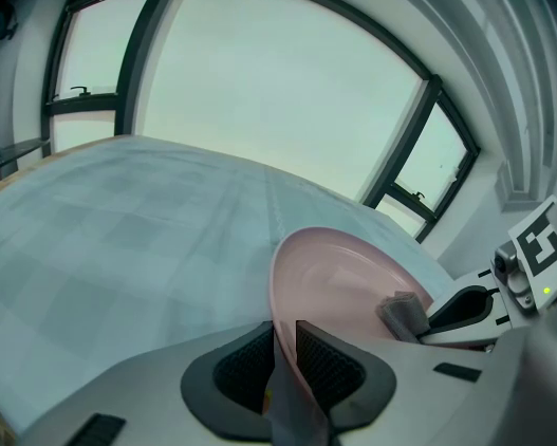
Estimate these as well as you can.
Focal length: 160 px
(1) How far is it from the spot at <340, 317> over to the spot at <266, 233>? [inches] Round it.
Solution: About 6 in.
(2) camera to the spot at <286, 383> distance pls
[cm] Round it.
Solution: About 8 cm.
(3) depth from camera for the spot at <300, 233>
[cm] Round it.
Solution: About 17 cm.
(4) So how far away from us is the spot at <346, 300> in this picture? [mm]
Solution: About 147 mm.
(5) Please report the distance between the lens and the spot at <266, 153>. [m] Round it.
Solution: About 0.88 m.
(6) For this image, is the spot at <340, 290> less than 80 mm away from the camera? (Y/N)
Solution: N.
